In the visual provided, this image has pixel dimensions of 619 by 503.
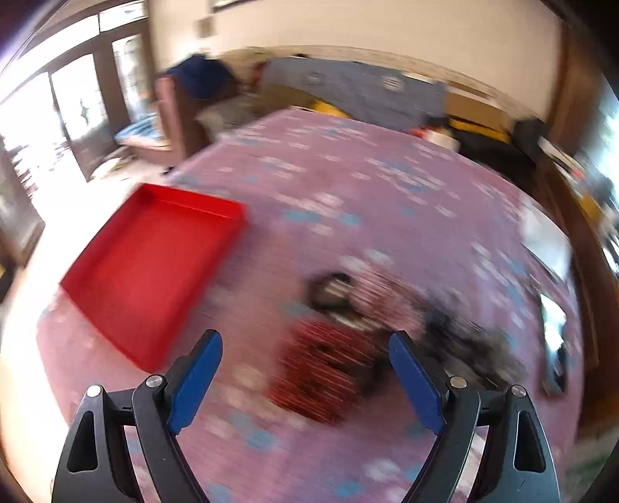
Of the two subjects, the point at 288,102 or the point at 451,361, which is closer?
the point at 451,361

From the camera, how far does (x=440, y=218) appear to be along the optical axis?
34.1cm

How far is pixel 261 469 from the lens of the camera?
0.151 metres

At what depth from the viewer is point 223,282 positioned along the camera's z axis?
0.271m

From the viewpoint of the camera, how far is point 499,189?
1.351ft

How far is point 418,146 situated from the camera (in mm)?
503

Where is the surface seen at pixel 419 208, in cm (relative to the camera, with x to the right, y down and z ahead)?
(18.8, -9.6, 35.3)

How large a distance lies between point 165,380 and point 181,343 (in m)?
0.183

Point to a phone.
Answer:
(555, 341)

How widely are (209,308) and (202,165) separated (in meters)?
0.334

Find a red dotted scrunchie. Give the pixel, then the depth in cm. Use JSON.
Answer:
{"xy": [325, 368], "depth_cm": 17.9}

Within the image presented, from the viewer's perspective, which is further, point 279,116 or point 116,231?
point 279,116

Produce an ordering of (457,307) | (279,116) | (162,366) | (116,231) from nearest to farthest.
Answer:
(162,366) → (457,307) → (116,231) → (279,116)

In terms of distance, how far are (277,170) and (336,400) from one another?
1.268 feet

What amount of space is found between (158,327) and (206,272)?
0.087m

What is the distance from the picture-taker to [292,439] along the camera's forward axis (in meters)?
0.171

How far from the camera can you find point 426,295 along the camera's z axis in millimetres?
259

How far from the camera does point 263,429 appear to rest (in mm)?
176

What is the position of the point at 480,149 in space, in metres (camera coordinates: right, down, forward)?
(0.862, -0.578, 0.831)
